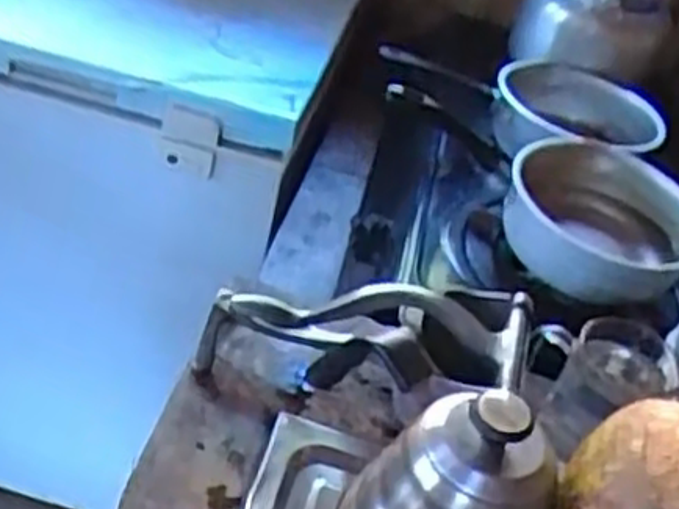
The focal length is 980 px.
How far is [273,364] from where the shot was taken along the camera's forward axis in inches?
31.58

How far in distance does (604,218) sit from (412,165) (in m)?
0.33

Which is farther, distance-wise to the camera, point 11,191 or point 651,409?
point 11,191

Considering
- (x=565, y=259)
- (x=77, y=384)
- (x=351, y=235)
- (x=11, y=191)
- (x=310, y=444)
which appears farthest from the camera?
(x=77, y=384)

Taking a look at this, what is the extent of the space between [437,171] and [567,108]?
192 millimetres

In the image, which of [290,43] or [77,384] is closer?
[290,43]

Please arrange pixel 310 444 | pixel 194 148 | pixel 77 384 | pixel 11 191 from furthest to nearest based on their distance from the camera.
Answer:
pixel 77 384, pixel 11 191, pixel 194 148, pixel 310 444

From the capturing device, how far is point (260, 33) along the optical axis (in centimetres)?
133.7

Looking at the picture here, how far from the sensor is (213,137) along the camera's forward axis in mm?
1181

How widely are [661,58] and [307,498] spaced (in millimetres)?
1208

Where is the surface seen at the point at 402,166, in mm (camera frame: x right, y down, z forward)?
(86, -119, 1344)

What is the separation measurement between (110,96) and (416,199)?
1.416 ft

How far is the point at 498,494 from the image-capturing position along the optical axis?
576mm

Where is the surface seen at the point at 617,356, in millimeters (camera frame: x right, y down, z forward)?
(208, 76, 753)

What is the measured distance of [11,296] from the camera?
1436 millimetres

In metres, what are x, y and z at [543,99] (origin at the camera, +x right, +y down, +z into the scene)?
(0.260, -0.197, 1.269)

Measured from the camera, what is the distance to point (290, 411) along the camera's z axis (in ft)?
2.50

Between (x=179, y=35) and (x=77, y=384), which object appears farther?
(x=77, y=384)

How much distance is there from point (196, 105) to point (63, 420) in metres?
0.66

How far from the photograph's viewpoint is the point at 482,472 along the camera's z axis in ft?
1.90

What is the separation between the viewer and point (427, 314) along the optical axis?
74.1 cm

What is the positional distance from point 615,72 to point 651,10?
9.5 cm

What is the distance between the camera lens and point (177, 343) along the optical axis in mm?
1425
